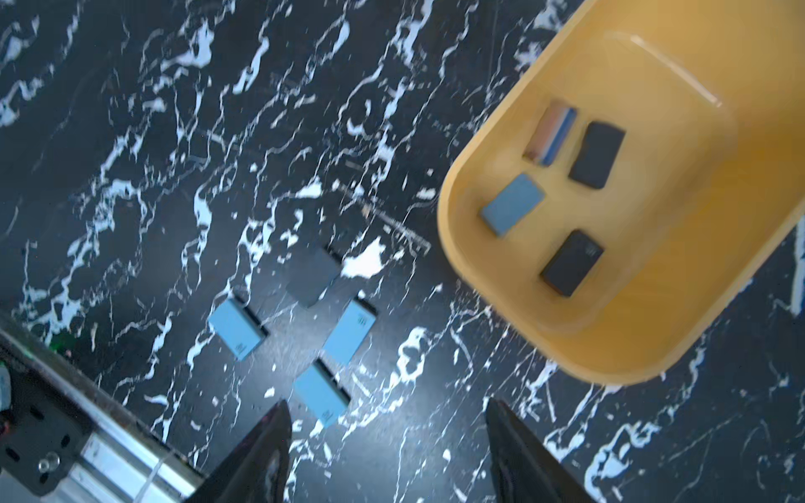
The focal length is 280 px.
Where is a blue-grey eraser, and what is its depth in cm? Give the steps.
Location: (521, 196)
Edge pixels: (488, 226), (534, 184)
Size in the image = √((534 - 488)² + (226 - 184)²) = 62 px
Actual size ≈ 4.7 cm
Distance = focal length · actual size / size in the image = 280 · 4.7 / 62 = 21.2 cm
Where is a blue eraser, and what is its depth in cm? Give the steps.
Location: (345, 339)
Edge pixels: (333, 358), (365, 307)
Size in the image = √((365 - 333)² + (358 - 307)²) = 60 px
Actual size ≈ 4.6 cm
Distance = focal length · actual size / size in the image = 280 · 4.6 / 60 = 21.5 cm
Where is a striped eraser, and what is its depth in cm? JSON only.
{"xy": [557, 119], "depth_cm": 21.4}
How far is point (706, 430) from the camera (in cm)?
21.5
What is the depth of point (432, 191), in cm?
23.6
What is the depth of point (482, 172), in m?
0.226
